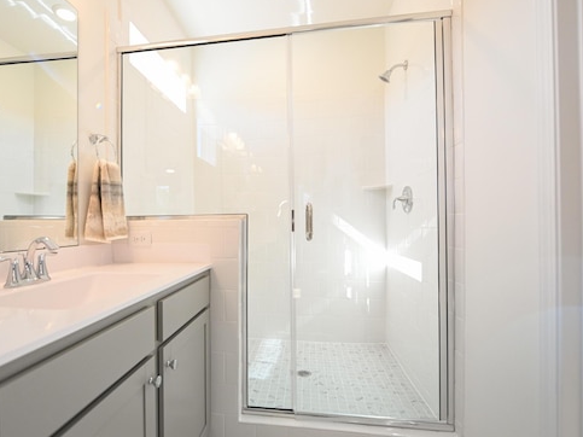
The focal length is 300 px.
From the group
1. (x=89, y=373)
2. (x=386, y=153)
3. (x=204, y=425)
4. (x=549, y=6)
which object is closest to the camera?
(x=89, y=373)

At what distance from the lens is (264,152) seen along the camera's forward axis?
2.39 m

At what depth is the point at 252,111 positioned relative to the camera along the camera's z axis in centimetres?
243

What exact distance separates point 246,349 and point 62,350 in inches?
46.1

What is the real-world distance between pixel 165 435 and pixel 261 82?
2.28 m

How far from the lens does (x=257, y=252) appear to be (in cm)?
218

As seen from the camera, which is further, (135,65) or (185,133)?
(185,133)

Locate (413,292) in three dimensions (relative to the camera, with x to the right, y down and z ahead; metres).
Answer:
(0.70, 0.44, 1.89)

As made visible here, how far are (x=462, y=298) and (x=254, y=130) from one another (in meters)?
1.78

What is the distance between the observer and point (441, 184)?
160 cm

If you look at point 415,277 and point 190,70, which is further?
point 190,70

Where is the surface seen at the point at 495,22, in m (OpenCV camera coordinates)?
(0.73, -0.71, 1.24)

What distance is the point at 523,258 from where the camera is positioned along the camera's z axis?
3.57ft

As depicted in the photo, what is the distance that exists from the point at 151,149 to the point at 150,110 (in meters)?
0.26

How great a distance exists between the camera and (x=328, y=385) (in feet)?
5.84

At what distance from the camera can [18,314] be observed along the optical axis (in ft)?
2.06

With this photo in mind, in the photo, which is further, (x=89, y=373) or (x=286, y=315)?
(x=286, y=315)

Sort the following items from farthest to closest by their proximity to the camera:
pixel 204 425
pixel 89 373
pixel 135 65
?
1. pixel 135 65
2. pixel 204 425
3. pixel 89 373

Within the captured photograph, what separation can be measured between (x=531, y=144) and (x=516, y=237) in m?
0.30

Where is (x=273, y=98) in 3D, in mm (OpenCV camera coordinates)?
(-162, -939, 2430)

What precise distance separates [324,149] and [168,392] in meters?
1.78

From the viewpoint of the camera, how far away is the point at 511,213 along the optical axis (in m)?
1.14

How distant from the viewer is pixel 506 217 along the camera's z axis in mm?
1169
